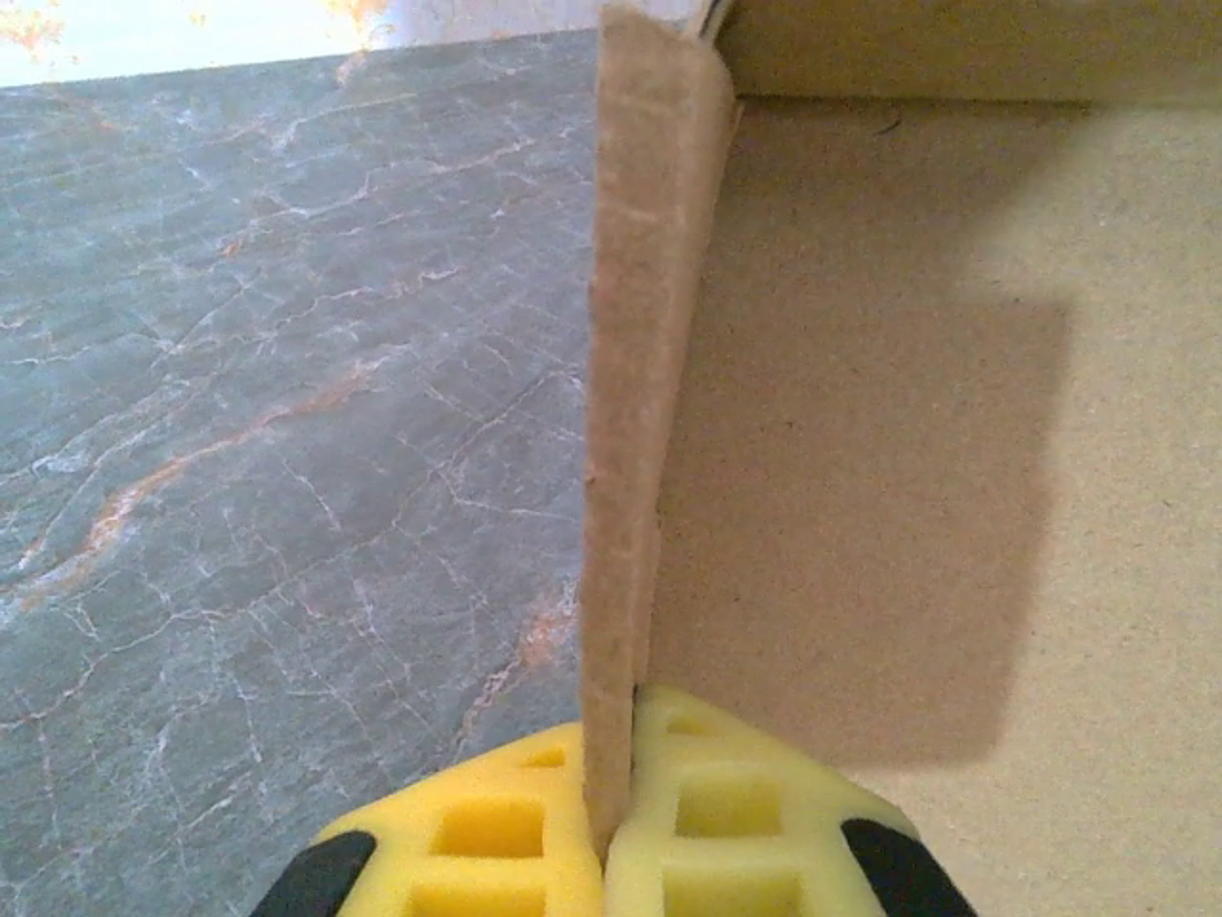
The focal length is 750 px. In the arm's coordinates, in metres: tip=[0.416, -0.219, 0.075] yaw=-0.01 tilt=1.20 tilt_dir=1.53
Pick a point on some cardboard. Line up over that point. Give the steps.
Cardboard: pixel (905, 390)
Where the gripper would land: (611, 738)
Error right in the image ~ 0.046 m
Error up in the image ~ 0.052 m
Image right, in the arm's axes = (cos(yaw), sin(yaw)) = (cos(-0.01), sin(-0.01)) = (1.000, -0.010)
Image up, in the arm's axes = (-sin(yaw), cos(yaw)) = (0.010, 1.000)
Move = error right * image right + error up * image up = 0.046 * (1.000, -0.010) + 0.052 * (0.010, 1.000) = (0.047, 0.052) m
New position = tip + move = (0.416, -0.219) + (0.047, 0.052) = (0.463, -0.167) m
Distance to move = sqrt(0.047**2 + 0.052**2) = 0.070 m
Lined up before the move (within 0.02 m)? 0.070 >= 0.02, so no
